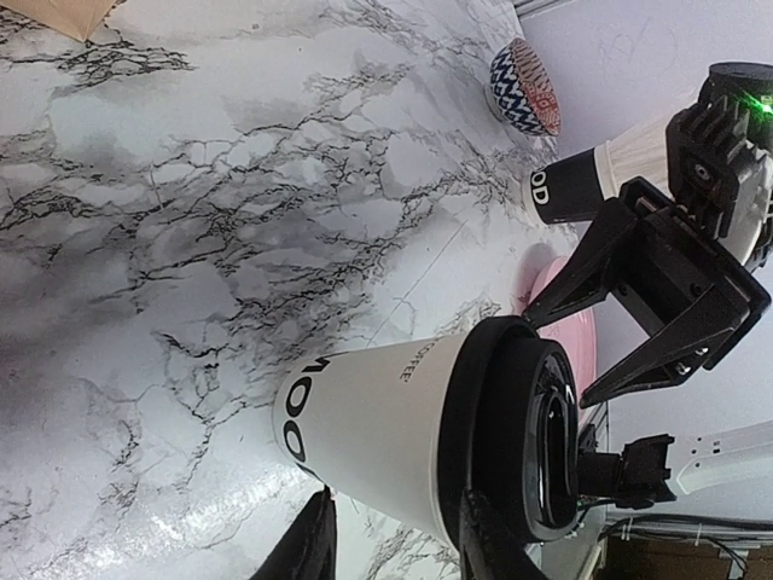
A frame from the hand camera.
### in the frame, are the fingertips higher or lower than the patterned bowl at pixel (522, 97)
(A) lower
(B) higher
A

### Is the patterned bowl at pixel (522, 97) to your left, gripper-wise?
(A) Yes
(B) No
B

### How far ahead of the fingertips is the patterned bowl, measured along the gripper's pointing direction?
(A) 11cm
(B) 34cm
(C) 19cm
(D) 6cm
B

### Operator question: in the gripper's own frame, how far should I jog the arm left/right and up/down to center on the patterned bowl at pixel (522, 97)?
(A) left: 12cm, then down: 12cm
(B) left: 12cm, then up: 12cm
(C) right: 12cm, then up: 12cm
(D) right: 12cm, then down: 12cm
C

